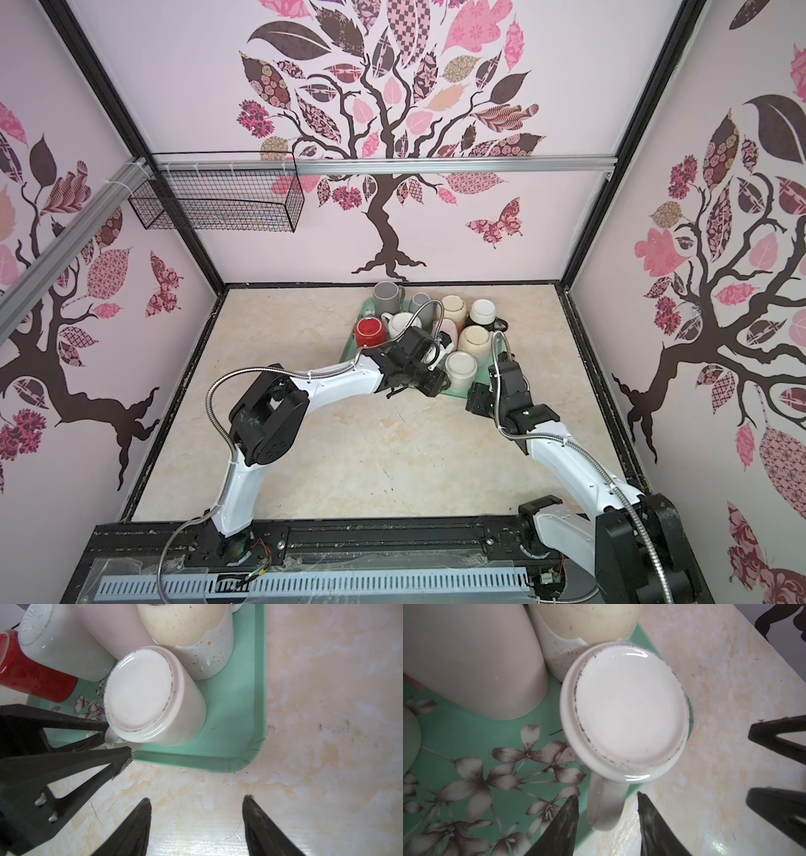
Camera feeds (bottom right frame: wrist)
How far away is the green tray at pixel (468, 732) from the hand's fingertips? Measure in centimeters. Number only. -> 13.5
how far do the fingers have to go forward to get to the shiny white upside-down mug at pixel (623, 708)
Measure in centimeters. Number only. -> 1.6
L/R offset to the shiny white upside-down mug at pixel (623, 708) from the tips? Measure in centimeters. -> right 1.0
